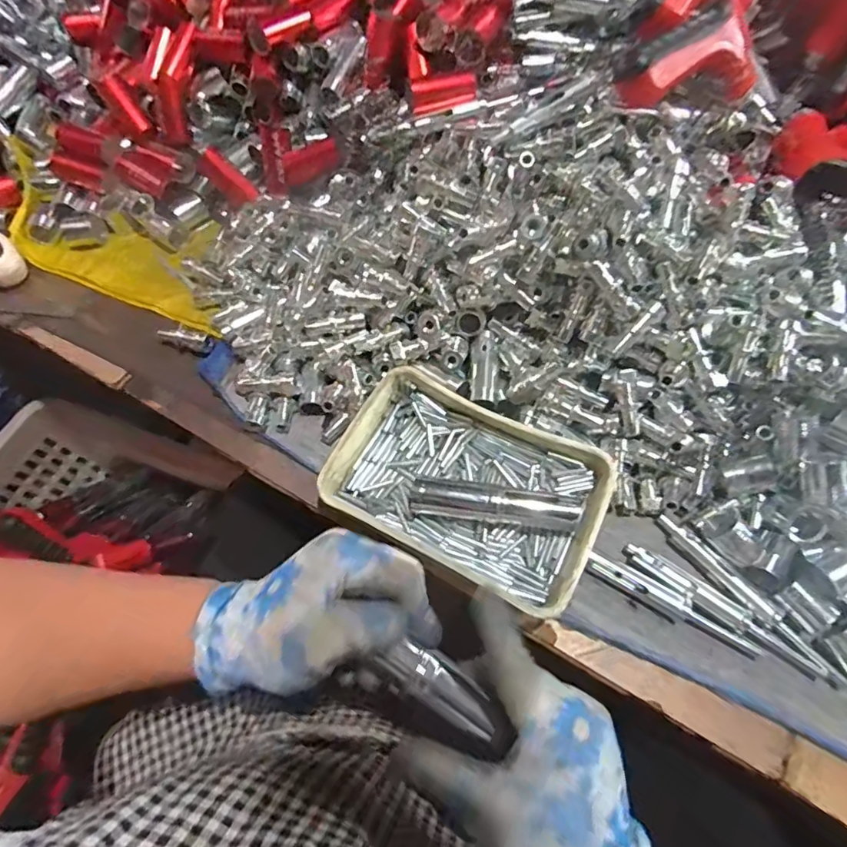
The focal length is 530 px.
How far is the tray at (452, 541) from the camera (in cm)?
41.6
